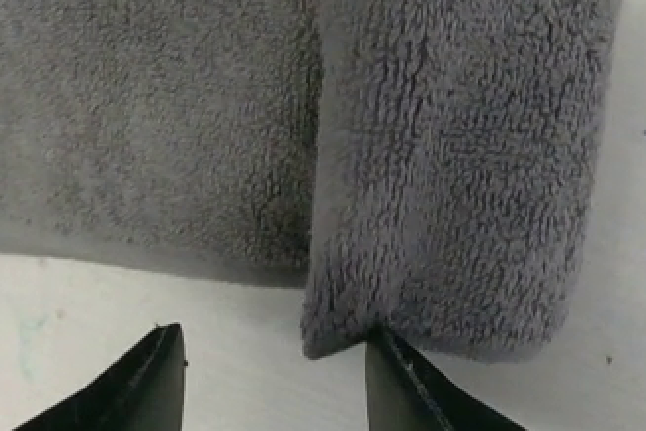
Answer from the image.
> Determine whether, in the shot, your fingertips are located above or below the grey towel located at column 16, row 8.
Below.
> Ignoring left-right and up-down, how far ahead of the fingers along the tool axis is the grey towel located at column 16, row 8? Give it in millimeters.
About 79 millimeters.
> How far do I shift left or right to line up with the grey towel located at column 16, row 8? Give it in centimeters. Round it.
6 centimeters to the left.
